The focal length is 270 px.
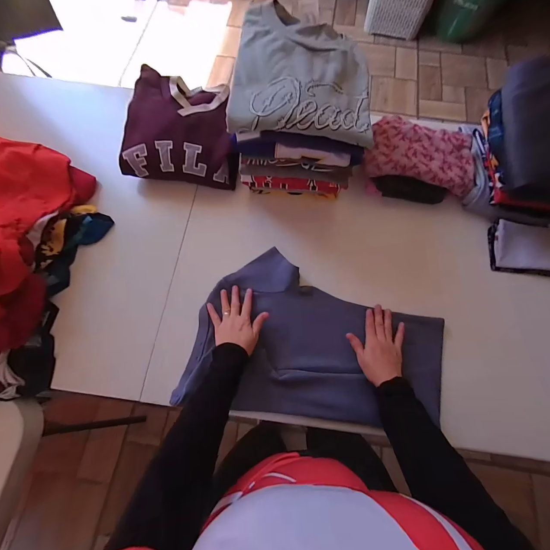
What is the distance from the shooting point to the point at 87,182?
2.071ft

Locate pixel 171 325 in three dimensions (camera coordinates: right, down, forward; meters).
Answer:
(-0.220, 0.107, 0.578)

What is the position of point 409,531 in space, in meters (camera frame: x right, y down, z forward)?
(0.096, 0.183, 0.193)

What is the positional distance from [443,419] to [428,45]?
7.435 ft

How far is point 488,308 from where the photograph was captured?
0.659 metres

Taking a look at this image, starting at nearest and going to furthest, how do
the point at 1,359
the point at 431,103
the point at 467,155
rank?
1. the point at 1,359
2. the point at 467,155
3. the point at 431,103

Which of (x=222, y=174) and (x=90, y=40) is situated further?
(x=90, y=40)

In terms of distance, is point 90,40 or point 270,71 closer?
point 270,71

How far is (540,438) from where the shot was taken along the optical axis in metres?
0.596

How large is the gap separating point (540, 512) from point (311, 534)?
1.632 meters

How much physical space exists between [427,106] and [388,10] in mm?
707

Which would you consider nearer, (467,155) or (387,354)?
(387,354)

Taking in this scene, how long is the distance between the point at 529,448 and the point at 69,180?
3.967 feet

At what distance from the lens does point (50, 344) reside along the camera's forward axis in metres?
0.536

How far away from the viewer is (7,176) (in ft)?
1.966

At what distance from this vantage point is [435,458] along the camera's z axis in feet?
1.241

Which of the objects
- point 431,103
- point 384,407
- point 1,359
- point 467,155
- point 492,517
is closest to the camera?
point 492,517

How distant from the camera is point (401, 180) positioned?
0.578 m

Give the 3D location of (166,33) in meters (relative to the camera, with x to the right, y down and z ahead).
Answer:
(-0.694, -1.550, 1.719)

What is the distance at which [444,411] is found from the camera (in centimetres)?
79.9

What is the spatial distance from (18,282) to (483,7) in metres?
2.525

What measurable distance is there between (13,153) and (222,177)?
45.8 centimetres

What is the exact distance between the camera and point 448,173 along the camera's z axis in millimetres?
561
